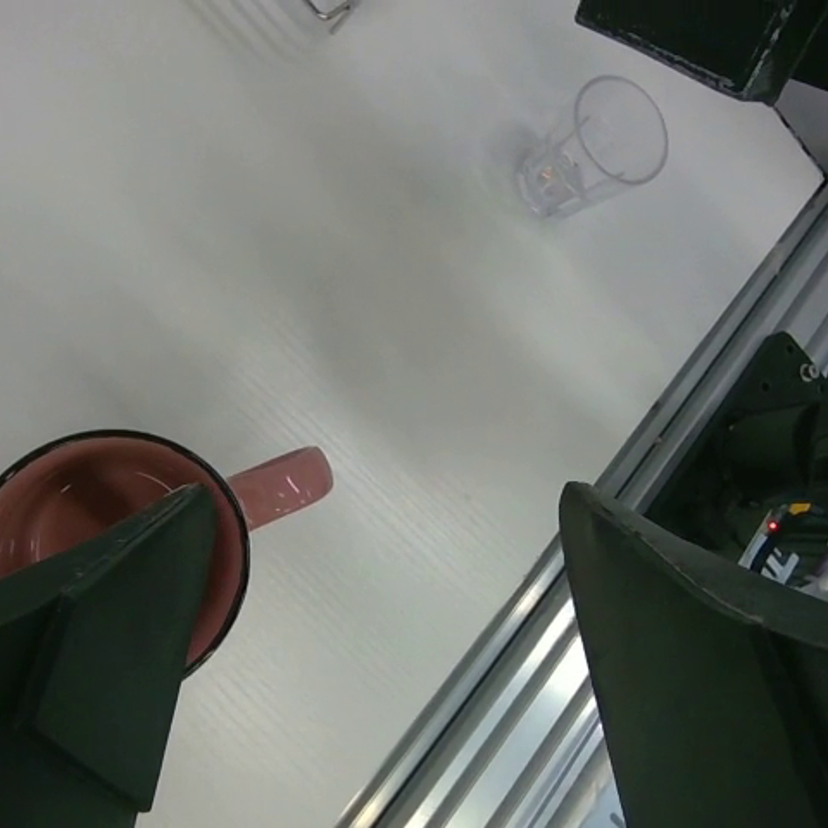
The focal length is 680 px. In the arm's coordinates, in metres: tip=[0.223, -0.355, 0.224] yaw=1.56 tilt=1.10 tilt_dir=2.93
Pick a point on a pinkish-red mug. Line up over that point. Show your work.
Pinkish-red mug: pixel (85, 482)
Where the gripper would land: (288, 519)
Gap right in the picture ≈ -0.075 m
Gap up in the picture ≈ 0.020 m
Picture right, in the arm's axes = (cos(yaw), sin(yaw)) = (cos(1.56), sin(1.56)) = (0.011, 1.000)
Picture up, in the arm's axes = (-sin(yaw), cos(yaw)) = (-1.000, 0.011)
Move = gap right × picture right + gap up × picture up = -0.075 × (0.011, 1.000) + 0.020 × (-1.000, 0.011) = (-0.021, -0.075) m
Target = tip + move = (0.223, -0.355) + (-0.021, -0.075) = (0.202, -0.430) m
Distance to move = √((-0.021)² + (-0.075)²) = 0.078 m
Lined up to begin with (within 0.02 m)? 0.078 ≥ 0.02, so no
